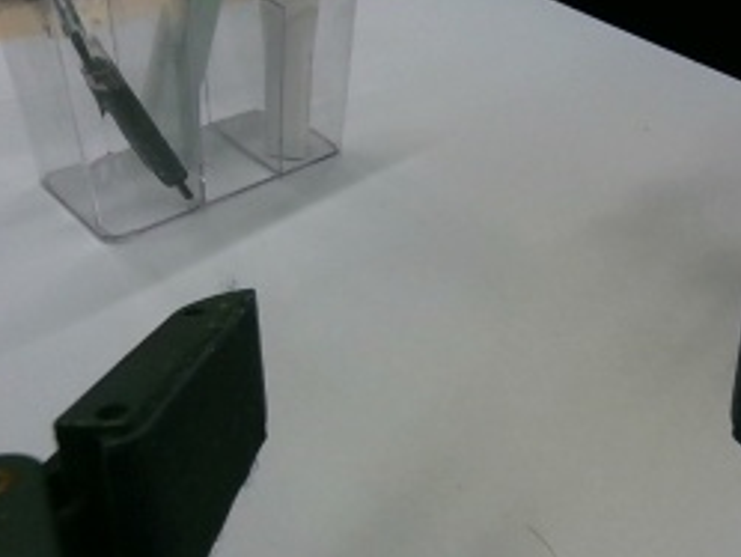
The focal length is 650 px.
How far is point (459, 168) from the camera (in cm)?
34.4
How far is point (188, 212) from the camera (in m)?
0.274
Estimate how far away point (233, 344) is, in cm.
8.2
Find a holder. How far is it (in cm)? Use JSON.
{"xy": [180, 64], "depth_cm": 23.0}
